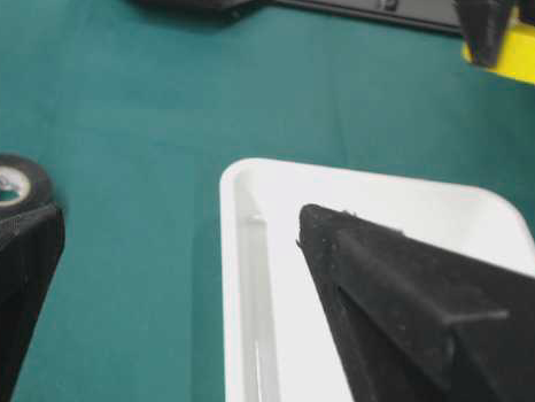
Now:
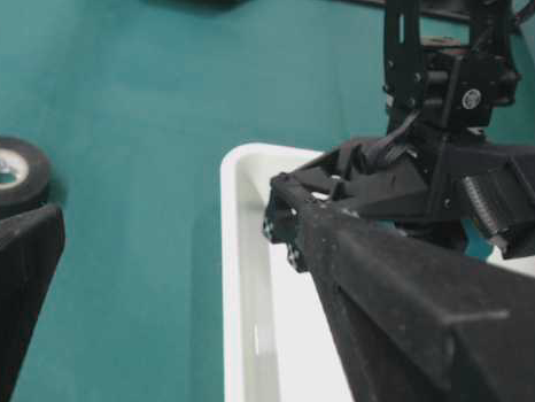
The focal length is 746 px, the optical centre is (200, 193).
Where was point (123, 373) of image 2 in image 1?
[124, 388]
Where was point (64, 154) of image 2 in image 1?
[65, 171]
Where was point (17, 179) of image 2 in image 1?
[19, 196]
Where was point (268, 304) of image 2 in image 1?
[268, 318]
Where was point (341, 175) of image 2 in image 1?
moved
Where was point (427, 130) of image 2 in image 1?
moved
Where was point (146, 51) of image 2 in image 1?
[145, 68]
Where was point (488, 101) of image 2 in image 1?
moved
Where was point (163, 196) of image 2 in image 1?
[163, 212]
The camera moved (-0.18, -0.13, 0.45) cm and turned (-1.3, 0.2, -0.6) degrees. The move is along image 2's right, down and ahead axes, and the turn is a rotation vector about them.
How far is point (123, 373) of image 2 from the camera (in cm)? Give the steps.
In image 1: (124, 388)
Lens distortion: small
With the camera's turn undone = (124, 388) rotated by (1.3, -0.2, 0.6) degrees = (120, 369)
Disparity in y = 369 − 373 = -4 px, too small to triangulate
Depth by eye ≈ 40.9 cm
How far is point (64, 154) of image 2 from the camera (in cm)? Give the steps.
In image 1: (65, 171)
Lens distortion: small
With the camera's turn undone = (65, 171) rotated by (1.3, -0.2, 0.6) degrees = (63, 153)
Disparity in x = 63 − 64 = -1 px, too small to triangulate
Depth by eye ≈ 52.0 cm
